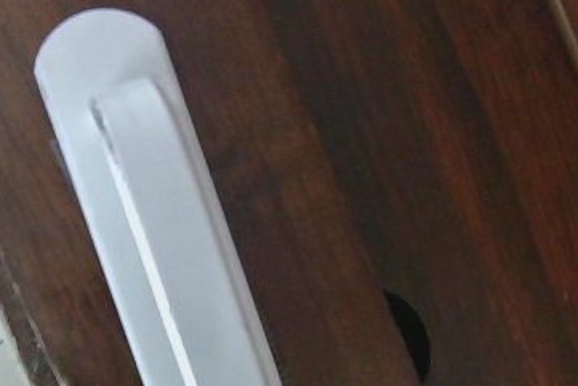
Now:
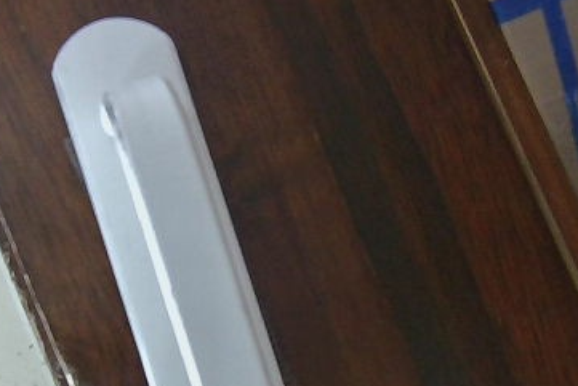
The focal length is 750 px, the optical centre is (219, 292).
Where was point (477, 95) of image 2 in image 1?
[542, 19]
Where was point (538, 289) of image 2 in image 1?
out of view
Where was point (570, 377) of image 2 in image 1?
out of view
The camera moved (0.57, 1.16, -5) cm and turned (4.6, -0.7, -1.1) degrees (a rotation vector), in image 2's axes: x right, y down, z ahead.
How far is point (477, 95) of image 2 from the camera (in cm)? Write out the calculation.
Match in image 1: (542, 19)
Lens distortion: small
With the camera's turn undone = (542, 19) rotated by (-4.6, 0.7, 1.1) degrees = (549, 90)
Disparity in x = 549 - 477 = 72 px
Pixels from centre = 549 - 219 = 330 px
Depth = (focal length · move right - pixels from centre · move ahead) / disparity = (750 · 0.57 - 330 · (-5)) / 72 = (427.5 - (-1650)) / 72 = 2077.5 / 72 = 28.9 cm
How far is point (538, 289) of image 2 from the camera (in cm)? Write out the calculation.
Match in image 1: out of view, so can't triangulate
Depth by eye ≈ 28.2 cm
